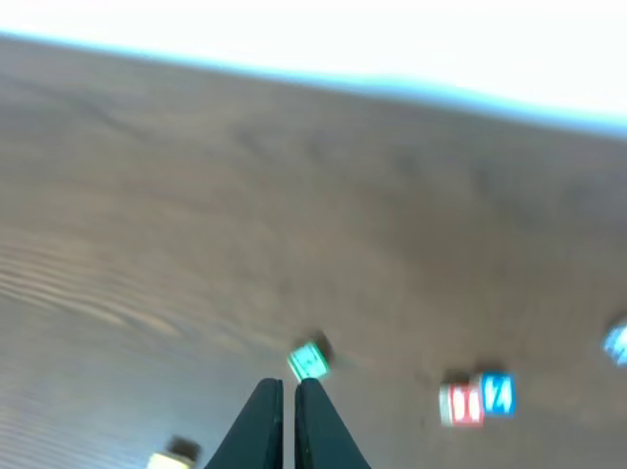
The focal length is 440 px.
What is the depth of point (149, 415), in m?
0.43
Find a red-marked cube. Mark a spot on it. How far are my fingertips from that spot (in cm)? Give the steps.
Where the fingertips would meet: pixel (281, 400), depth ≈ 9.5 cm
Red-marked cube: pixel (462, 405), depth ≈ 40.6 cm
Forward = object depth - fingertip depth = 40.6 - 9.5 = 31.1 cm
Right of the fingertips ≈ 16.4 cm
Down from the fingertips ≈ 11.6 cm
Straight-line distance = √(forward² + right² + down²) = √(31.1² + 16.4² + 11.6²) = 37.0 cm
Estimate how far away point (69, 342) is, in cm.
45.5
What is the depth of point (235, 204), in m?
0.50
